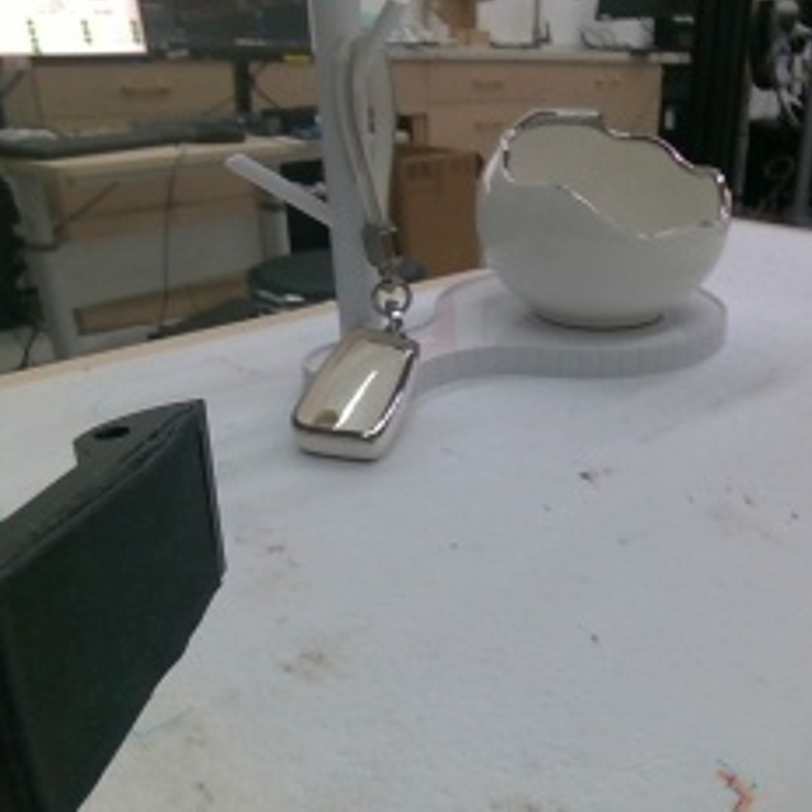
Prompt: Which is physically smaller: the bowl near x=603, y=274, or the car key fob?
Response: the car key fob

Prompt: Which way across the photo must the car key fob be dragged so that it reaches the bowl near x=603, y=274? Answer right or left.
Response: right

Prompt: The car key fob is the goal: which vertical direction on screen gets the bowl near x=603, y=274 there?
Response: down

